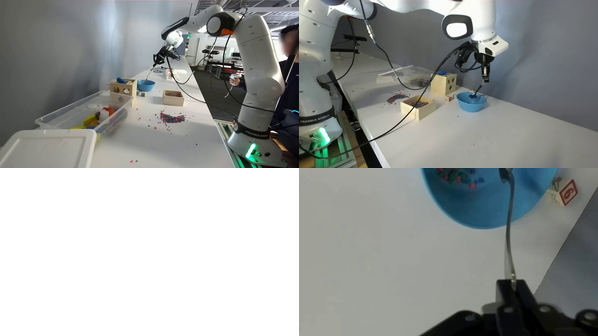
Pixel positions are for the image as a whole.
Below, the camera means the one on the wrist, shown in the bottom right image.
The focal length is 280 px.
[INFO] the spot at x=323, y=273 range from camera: 32.3cm.
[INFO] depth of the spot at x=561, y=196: 39.7cm.
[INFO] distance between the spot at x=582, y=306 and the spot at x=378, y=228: 34.1cm.
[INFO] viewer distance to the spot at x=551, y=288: 49.0cm.
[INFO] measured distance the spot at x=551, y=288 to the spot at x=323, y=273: 37.1cm.
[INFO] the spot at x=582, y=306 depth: 43.8cm.
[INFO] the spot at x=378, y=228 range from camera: 32.9cm.
